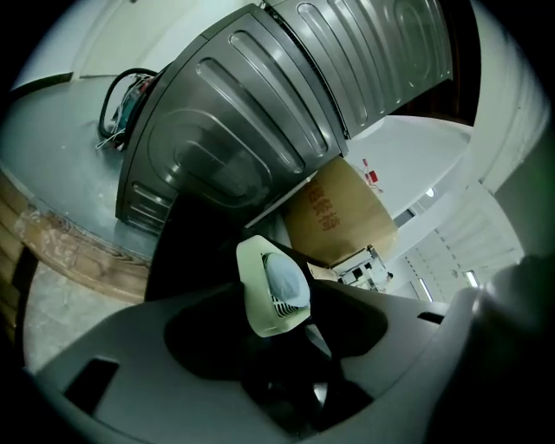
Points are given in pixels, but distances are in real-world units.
The distance from the spot at pixel (310,139) to the spot at pixel (278,143) is 4 in.
Seen from the camera, the spot at pixel (310,139) lies at a depth of 14 in.
The distance from the camera to the spot at pixel (247,222) exceeds that to the spot at pixel (231,102) by 13 in.
The depth of the spot at pixel (209,179) is 15 in.
The spot at pixel (236,176) has a depth from the camera of 16 in.
